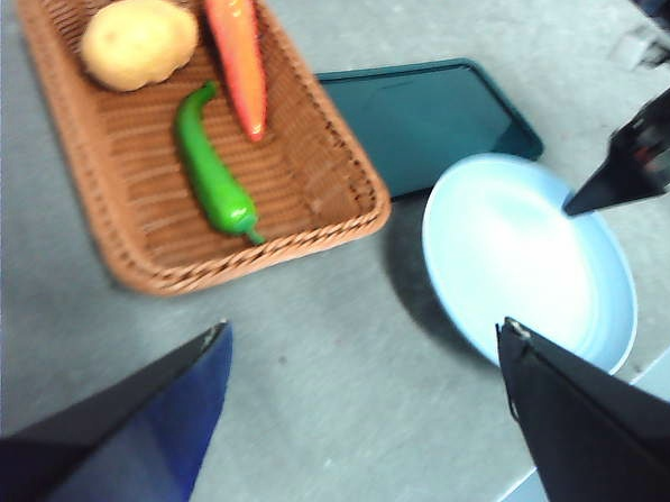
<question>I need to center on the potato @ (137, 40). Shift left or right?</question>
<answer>left</answer>
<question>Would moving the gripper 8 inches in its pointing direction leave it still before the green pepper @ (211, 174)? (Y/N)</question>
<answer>Y</answer>
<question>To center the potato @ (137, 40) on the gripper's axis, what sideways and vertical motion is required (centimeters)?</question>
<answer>left by 17.5, then up by 7.2</answer>
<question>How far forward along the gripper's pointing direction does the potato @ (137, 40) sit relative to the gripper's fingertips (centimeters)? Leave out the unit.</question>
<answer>30.8</answer>
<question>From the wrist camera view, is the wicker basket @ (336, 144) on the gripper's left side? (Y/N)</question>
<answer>Y</answer>
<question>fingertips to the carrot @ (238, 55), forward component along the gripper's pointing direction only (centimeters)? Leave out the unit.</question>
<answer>35.0</answer>
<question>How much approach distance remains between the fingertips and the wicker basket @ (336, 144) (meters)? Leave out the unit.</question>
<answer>0.299</answer>
